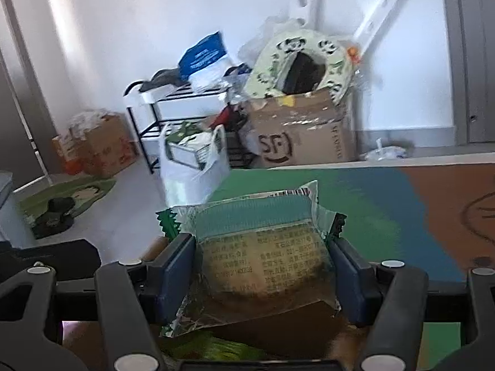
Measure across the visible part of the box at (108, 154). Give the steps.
Real span ≈ 30.5 cm
Endpoints: (92, 128), (120, 171)
Span in pixels = √((120 − 92)² + (171 − 128)²) = 51 px
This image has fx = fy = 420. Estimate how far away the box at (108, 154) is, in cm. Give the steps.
Depth = focal length × real span ÷ span in pixels = 420 × 30.5 ÷ 51 = 251.2 cm
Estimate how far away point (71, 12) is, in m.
2.279
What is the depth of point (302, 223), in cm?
13.5
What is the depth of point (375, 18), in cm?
163.2
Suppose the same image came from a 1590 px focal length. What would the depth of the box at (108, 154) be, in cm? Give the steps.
Depth = focal length × real span ÷ span in pixels = 1590 × 30.5 ÷ 51 = 950.9 cm
